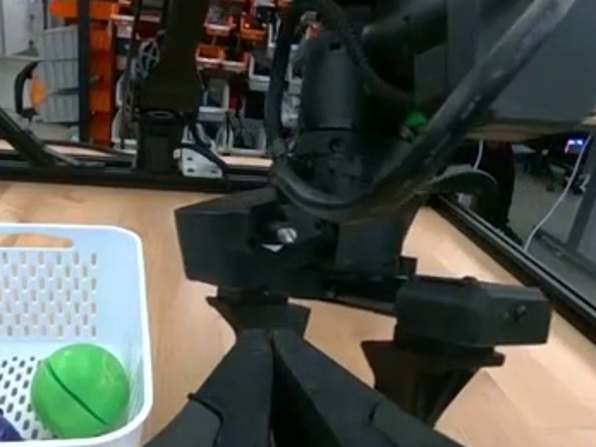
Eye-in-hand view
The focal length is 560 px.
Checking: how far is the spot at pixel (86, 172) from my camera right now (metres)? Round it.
About 0.65 m.
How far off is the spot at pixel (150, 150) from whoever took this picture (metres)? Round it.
About 0.67 m.
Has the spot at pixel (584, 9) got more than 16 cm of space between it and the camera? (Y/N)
Y.
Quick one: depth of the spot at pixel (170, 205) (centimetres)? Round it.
About 63 cm.
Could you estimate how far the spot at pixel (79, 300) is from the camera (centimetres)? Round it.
About 34 cm.
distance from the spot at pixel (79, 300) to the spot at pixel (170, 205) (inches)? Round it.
About 12 in.
